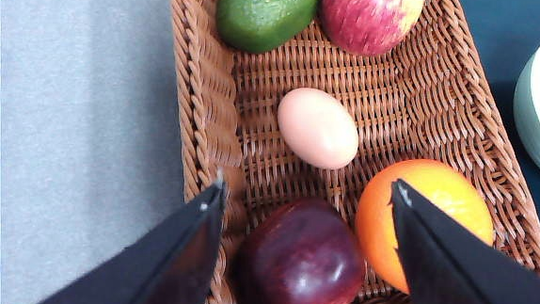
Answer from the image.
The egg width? Edge to edge, the egg spans 2 in.
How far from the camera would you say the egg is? From where the picture was taken, the egg is about 10 in away.
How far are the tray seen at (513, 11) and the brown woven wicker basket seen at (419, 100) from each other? The tray seen at (513, 11) and the brown woven wicker basket seen at (419, 100) sit about 6 in from each other.
